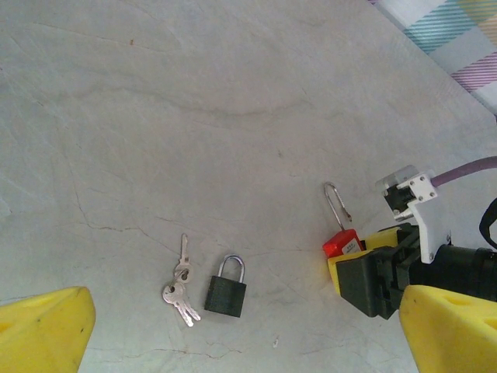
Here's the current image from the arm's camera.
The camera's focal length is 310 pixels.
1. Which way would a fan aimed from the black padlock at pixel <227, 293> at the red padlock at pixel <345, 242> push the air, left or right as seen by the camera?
right
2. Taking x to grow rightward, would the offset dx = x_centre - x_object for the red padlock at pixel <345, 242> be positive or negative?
negative
